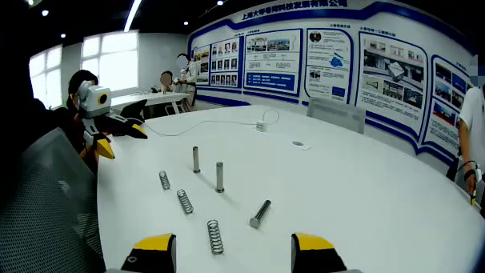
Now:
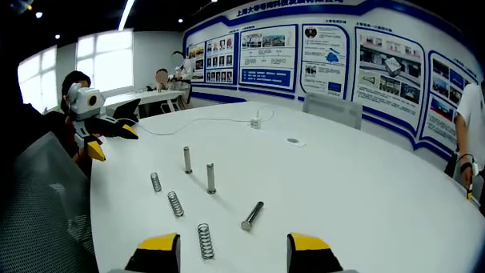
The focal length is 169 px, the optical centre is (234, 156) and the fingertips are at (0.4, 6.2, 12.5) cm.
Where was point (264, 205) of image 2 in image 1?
[271, 204]
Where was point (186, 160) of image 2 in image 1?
[195, 160]
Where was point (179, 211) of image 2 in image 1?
[189, 208]
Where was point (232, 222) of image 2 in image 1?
[240, 220]
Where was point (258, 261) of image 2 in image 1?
[265, 258]
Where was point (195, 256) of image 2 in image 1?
[205, 251]
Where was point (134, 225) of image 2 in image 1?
[141, 223]
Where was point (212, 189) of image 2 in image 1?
[220, 188]
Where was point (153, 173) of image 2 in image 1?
[161, 171]
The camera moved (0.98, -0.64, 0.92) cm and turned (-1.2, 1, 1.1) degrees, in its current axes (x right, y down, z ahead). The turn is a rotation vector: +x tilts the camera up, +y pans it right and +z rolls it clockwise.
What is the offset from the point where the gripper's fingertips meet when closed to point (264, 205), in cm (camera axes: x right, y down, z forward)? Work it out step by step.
Match in image 1: (271, 204)
Lens distortion: small
Corrected for the turn = (271, 204) rotated by (1.2, -1, -1.1) degrees = (269, 199)
Disparity in y = 199 − 205 = -6 px, too small to triangulate
Depth by eye ≈ 27.4 cm
Right of the camera ≈ 5.1 cm
Down from the camera ≈ 8.2 cm
Offset = (right, down, depth) − fingertips = (5.1, 8.2, 27.4) − (0.4, 6.2, 12.5) = (4.7, 2.0, 14.9) cm
Between the fingers? no
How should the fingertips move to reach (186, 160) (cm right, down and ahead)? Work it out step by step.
Match in image 1: (195, 160)
Lens distortion: small
Corrected for the turn = (195, 160) rotated by (1.2, -1, -1.1) degrees = (192, 157)
Disparity in x = 192 − 186 = 6 px, too small to triangulate
Depth by eye ≈ 34.2 cm
Right of the camera ≈ -9.9 cm
Down from the camera ≈ 0.8 cm
Offset = (right, down, depth) − fingertips = (-9.9, 0.8, 34.2) − (0.4, 6.2, 12.5) = (-10.3, -5.4, 21.7) cm
Between the fingers? no
